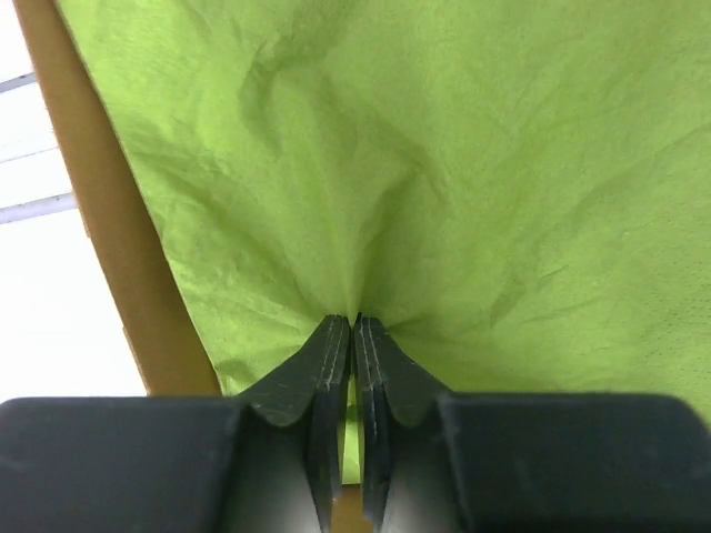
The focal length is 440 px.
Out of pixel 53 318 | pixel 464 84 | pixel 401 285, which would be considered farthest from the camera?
pixel 53 318

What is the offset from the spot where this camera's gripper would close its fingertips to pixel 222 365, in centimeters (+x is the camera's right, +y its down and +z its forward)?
(-4.4, 1.7, 0.7)

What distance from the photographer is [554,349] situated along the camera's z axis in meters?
0.13

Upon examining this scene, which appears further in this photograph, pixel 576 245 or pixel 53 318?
pixel 53 318

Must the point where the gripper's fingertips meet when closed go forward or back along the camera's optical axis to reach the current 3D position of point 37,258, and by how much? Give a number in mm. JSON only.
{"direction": "forward", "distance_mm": 64}

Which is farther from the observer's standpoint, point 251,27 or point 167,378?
point 167,378

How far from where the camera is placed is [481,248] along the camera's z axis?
0.13 m

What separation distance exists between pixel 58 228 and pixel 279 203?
13.7cm

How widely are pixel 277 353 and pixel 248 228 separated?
45 mm

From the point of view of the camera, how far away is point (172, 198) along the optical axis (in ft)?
0.46

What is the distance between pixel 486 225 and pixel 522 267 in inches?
0.64

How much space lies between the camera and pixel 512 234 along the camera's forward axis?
0.13 m

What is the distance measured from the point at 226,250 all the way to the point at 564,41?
0.374ft

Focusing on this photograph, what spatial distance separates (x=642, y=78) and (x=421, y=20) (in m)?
0.06

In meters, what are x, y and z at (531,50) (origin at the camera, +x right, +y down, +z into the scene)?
(0.047, -0.056, 0.113)

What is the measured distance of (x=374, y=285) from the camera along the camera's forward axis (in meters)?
0.14

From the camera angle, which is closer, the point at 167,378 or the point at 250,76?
the point at 250,76

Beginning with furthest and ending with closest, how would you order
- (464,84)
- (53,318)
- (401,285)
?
(53,318)
(401,285)
(464,84)

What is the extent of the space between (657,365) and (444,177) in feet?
0.28

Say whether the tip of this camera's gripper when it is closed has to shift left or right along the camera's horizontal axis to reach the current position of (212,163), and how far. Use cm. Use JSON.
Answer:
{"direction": "left", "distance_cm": 4.1}

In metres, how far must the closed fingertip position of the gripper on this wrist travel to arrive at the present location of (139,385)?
0.14

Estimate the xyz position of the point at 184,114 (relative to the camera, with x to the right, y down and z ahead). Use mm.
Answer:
(-52, -46, 134)

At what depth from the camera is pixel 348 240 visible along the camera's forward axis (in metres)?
0.14

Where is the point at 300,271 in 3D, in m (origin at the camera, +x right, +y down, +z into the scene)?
(-0.017, 0.002, 0.141)

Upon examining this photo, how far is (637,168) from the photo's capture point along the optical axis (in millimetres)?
118

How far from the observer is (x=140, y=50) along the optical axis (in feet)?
0.42

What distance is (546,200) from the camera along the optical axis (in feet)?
0.41
